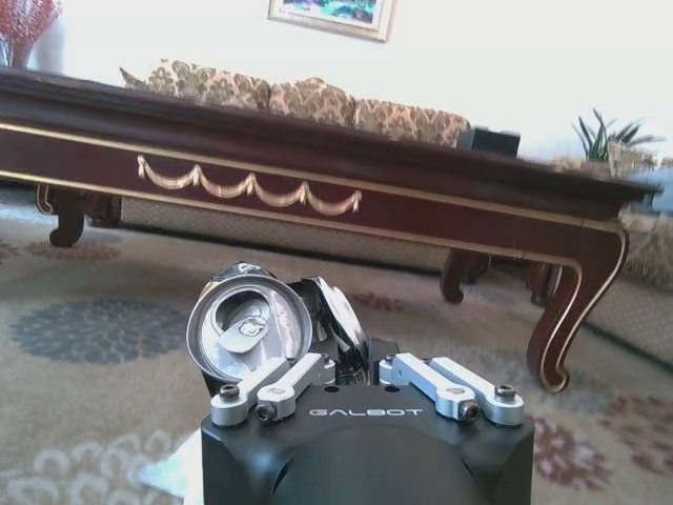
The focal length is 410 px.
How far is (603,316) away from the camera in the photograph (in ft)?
4.765

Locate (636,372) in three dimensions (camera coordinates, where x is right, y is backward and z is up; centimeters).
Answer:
(88.7, -119.1, -34.3)

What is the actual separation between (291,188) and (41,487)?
0.603 meters

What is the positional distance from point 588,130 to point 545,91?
1.314 ft

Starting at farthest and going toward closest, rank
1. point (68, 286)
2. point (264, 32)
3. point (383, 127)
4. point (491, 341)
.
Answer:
1. point (264, 32)
2. point (383, 127)
3. point (491, 341)
4. point (68, 286)

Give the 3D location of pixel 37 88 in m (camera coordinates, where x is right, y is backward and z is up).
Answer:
(-0.545, -0.755, 0.307)

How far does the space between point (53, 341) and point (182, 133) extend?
48.9 cm

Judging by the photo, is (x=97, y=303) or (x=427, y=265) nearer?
(x=97, y=303)

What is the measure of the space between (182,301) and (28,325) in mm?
371

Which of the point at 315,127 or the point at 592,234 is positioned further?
the point at 592,234

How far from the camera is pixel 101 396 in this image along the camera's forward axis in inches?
26.24

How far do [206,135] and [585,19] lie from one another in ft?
10.157

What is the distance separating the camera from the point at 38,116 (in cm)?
78.1

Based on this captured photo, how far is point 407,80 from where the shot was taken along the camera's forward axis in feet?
9.118

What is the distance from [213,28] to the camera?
2655 mm

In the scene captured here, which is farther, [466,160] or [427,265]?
[427,265]

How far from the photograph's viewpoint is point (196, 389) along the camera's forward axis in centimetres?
73.3

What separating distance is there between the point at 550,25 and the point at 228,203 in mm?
2941

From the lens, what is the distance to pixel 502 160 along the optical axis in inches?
32.43

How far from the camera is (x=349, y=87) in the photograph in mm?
2770

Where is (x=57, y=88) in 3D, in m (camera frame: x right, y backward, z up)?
(-0.506, -0.753, 0.307)

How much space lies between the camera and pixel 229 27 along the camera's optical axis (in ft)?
8.725

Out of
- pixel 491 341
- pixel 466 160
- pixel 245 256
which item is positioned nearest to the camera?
pixel 466 160
